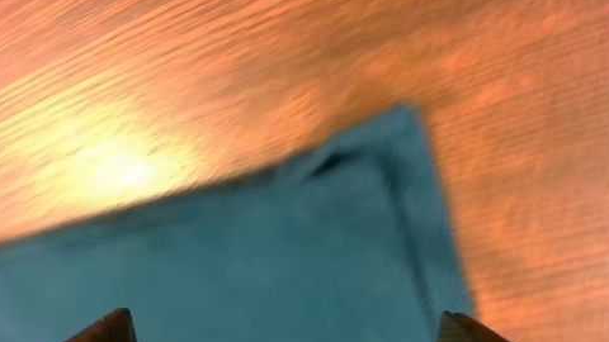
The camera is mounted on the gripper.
the point at (89,63) vs the point at (518,101) depth delta (cm) ... 3.6
Euclidean distance the point at (518,101) to the point at (263,151) (cm) ... 8.5
the point at (496,283) depth estimate (cm) ... 13.9
true distance the point at (496,283) to the point at (58,15) (cm) ... 19.3
